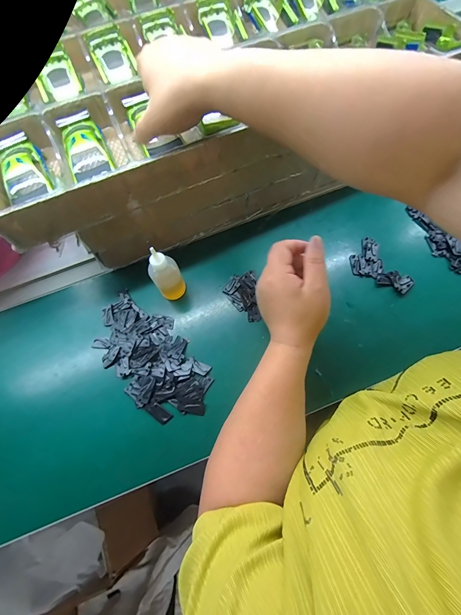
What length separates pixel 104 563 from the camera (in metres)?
0.58

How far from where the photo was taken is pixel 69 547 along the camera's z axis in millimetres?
562

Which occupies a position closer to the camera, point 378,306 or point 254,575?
point 254,575

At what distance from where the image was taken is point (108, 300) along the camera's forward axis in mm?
429

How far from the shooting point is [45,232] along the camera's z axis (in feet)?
1.06

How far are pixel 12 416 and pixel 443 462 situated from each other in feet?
1.57

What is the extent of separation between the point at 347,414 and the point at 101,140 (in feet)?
1.38

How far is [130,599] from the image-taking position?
73.3cm

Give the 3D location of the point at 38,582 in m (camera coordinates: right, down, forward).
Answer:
(-0.397, 0.570, 0.591)

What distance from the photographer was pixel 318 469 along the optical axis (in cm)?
24.0

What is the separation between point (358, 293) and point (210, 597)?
367 mm

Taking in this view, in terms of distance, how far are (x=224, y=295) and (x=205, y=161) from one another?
17.8 centimetres

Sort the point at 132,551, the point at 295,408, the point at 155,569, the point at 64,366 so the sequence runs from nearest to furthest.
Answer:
the point at 295,408, the point at 64,366, the point at 132,551, the point at 155,569

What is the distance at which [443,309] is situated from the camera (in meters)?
0.38

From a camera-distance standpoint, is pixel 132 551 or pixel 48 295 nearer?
pixel 48 295

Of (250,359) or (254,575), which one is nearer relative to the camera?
(254,575)

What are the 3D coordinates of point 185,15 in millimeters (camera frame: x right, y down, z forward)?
(-66, -431, 422)

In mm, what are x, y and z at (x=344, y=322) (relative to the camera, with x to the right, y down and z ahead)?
(158, 20, 397)

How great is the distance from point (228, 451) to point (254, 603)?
0.13m

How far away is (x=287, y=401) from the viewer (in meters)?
0.30

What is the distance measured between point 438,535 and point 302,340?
178 millimetres

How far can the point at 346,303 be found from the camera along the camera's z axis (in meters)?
0.41

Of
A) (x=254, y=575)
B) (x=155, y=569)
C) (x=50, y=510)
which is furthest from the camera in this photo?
(x=155, y=569)
